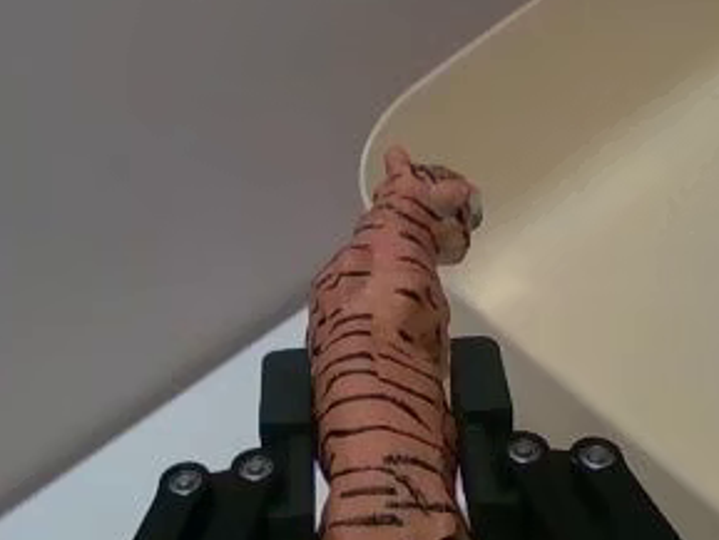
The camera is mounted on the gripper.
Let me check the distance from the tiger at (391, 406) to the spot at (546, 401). 9.5 cm
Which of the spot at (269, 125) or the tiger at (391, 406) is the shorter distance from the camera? the tiger at (391, 406)
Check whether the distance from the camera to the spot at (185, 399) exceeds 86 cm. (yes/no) no
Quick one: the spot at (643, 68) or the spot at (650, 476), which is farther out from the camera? the spot at (643, 68)
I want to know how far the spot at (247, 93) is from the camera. 31.1 cm
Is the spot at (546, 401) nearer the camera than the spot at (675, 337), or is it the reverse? the spot at (546, 401)
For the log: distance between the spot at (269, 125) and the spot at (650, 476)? 17.0 cm
